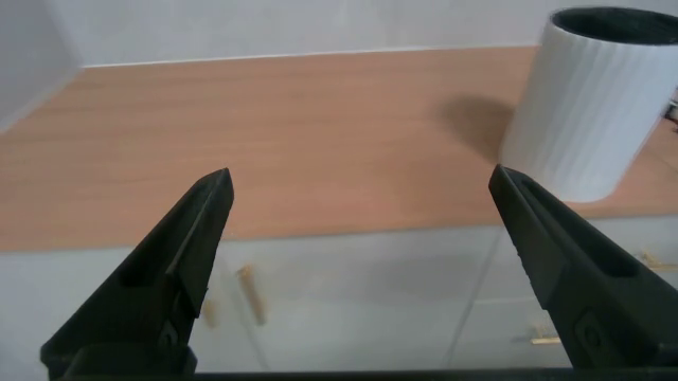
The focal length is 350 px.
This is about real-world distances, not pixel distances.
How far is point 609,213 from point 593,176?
0.074 meters

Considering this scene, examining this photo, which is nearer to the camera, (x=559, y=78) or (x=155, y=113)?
(x=559, y=78)

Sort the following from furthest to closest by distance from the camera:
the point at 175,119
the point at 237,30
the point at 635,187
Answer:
the point at 237,30 > the point at 175,119 > the point at 635,187

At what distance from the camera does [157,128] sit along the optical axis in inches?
23.69

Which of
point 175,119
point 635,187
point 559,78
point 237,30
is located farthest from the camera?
point 237,30

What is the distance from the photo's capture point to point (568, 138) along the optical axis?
38.4 cm

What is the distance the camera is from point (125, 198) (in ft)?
1.534

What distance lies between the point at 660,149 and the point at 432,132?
35.4 centimetres

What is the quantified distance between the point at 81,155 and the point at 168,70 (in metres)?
0.344

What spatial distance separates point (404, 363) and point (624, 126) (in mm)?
693

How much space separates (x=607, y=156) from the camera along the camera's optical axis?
0.381 metres

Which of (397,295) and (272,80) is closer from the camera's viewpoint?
(397,295)

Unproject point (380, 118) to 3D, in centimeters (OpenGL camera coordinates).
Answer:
(7.9, 13.9, -61.1)

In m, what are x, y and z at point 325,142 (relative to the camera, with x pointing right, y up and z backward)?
(-0.018, 0.086, -0.554)

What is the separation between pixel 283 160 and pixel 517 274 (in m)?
0.418

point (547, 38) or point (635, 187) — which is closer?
point (547, 38)

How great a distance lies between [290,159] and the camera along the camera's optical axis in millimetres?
523

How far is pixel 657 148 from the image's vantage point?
52.8 centimetres

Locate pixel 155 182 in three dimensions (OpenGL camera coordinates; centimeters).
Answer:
(-26.2, 1.9, -49.0)

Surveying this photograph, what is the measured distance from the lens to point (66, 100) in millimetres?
701

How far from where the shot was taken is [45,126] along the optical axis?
623 millimetres

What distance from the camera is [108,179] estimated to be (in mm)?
500

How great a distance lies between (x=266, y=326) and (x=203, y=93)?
1.572 ft
